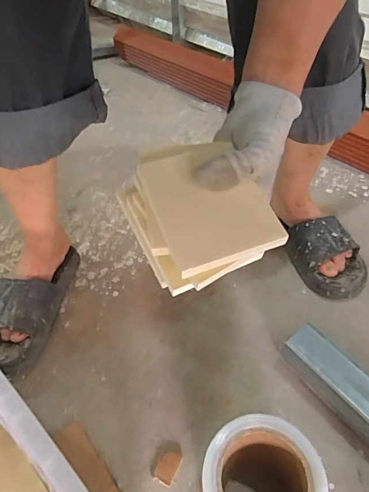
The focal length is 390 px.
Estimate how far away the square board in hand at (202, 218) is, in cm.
28.6
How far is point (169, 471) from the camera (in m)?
0.450
